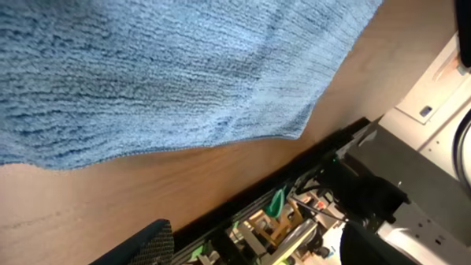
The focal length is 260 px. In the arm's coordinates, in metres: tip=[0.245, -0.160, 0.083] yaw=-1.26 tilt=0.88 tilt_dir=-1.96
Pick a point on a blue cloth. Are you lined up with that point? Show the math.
Blue cloth: pixel (137, 76)
Spot straight below the gripper: (132, 98)
Offset right in the picture ≈ 0.008 m
Offset up in the picture ≈ 0.009 m
Picture right, in the arm's axes = (cos(yaw), sin(yaw)) = (cos(-1.26), sin(-1.26)) = (0.306, -0.952)
Picture up, in the arm's axes = (-sin(yaw), cos(yaw)) = (0.952, 0.306)
Move = offset right * picture right + offset up * picture up = 0.008 * (0.306, -0.952) + 0.009 * (0.952, 0.306) = (0.011, -0.005) m
Goal = tip + move = (0.245, -0.160) + (0.011, -0.005) = (0.256, -0.165) m
Length of the move = sqrt(0.011^2 + (-0.005)^2) = 0.012 m
Lined up (within 0.02 m)? 0.012 < 0.02, so yes
